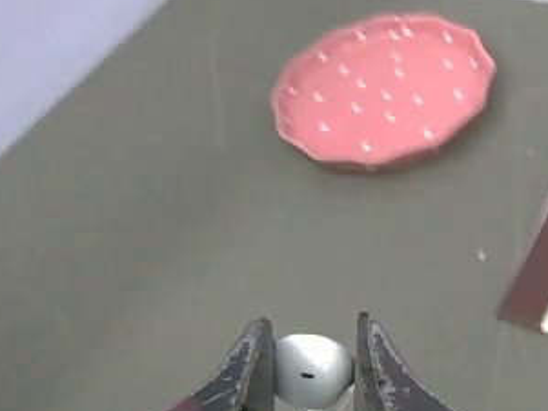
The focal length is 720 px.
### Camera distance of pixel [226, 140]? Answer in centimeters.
67.5 centimeters.

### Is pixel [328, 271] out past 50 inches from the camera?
No.

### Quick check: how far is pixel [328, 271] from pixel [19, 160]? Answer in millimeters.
386 millimeters.

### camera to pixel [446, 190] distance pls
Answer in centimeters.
55.1 centimeters.

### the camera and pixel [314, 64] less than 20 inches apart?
No.

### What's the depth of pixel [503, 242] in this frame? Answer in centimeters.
50.1 centimeters.

